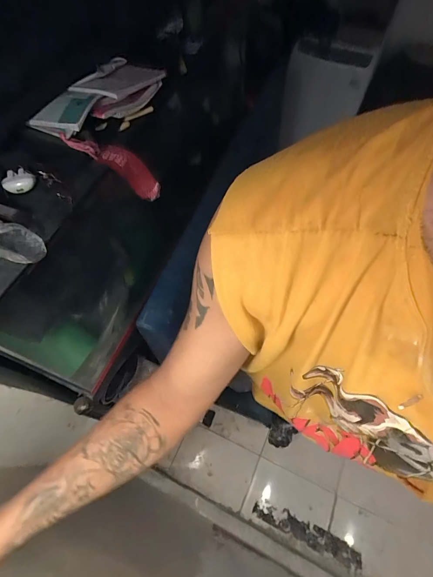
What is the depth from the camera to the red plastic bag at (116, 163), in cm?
60.4
